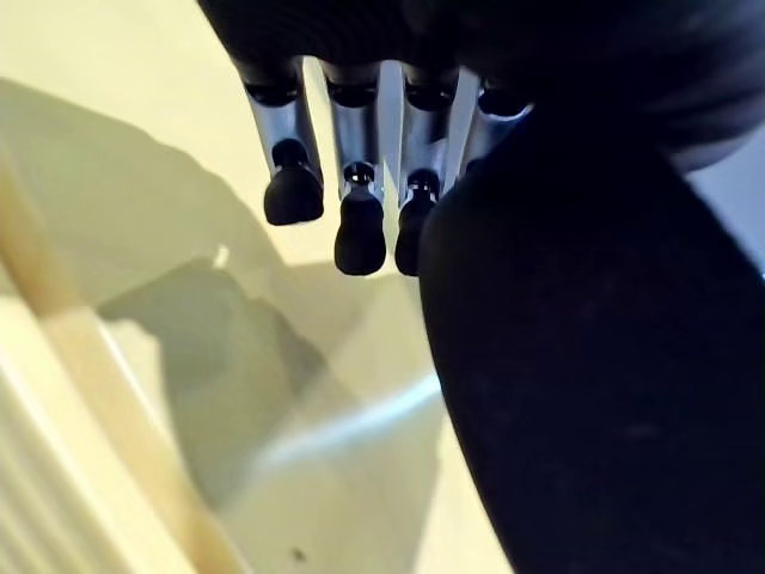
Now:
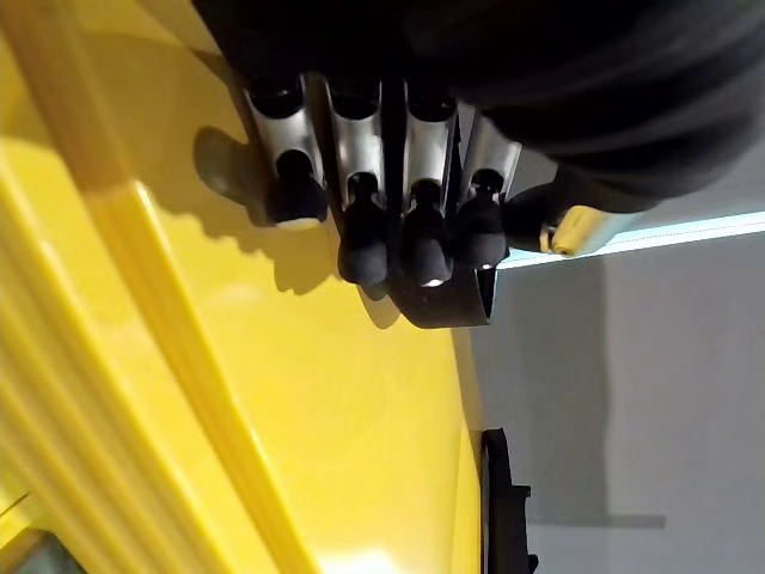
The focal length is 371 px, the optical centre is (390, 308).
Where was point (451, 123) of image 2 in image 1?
on the gripper
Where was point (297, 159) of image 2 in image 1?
on the gripper
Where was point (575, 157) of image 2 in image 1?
on the gripper
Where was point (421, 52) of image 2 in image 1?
on the gripper
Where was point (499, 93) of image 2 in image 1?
on the gripper
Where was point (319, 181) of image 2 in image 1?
on the gripper
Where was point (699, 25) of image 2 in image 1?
on the gripper
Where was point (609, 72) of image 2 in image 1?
on the gripper
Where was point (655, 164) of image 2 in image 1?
on the gripper
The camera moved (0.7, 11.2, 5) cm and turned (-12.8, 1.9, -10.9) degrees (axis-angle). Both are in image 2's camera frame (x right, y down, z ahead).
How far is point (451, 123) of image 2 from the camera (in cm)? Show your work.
Match in image 1: it moves with the camera, so can't triangulate
Depth ≈ 8.1 cm
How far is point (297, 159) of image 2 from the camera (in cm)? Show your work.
Match in image 1: it moves with the camera, so can't triangulate
Depth ≈ 7.8 cm
